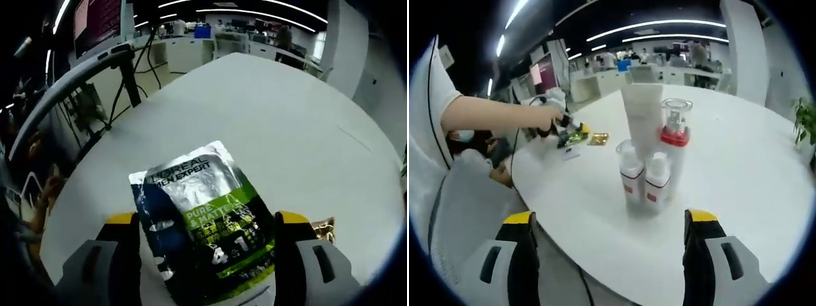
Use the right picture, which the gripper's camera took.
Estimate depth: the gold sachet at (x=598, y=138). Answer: 447 mm
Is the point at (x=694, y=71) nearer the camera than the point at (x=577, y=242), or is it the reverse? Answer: The point at (x=577, y=242)
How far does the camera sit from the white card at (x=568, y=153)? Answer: 414 mm
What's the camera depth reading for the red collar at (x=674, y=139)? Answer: 152 mm
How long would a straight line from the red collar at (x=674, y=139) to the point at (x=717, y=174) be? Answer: 191 mm
